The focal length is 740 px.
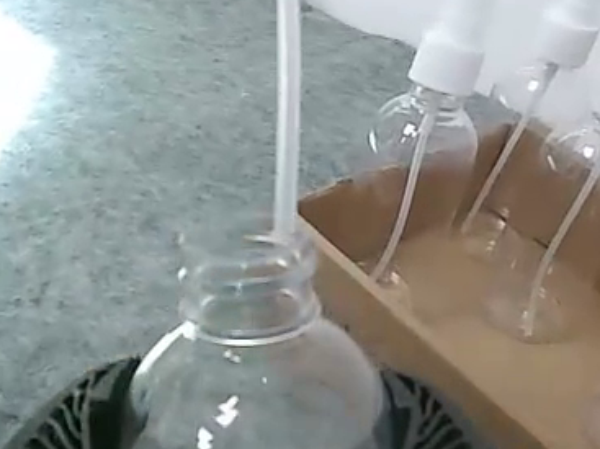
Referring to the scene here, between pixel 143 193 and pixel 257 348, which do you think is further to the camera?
pixel 143 193

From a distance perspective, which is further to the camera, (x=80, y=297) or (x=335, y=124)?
(x=335, y=124)

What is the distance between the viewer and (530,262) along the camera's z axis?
0.363 meters

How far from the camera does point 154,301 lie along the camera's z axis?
32.3 centimetres

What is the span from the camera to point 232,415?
109 millimetres

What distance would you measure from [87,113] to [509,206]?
0.242 m

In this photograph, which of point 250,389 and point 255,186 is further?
point 255,186

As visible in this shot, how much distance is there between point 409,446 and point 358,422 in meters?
0.011

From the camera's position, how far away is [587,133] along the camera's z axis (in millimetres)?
290

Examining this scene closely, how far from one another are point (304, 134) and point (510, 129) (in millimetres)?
133

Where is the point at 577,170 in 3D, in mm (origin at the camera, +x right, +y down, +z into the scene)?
(111, -21, 298)

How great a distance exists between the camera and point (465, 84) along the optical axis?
26.8 cm

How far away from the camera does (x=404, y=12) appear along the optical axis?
21.85 inches

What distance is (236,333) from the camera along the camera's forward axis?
0.110 metres

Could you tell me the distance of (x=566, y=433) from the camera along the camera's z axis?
30.5 cm

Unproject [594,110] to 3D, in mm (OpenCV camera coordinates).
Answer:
(111, -43, 282)

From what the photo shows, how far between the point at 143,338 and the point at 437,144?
14.3cm
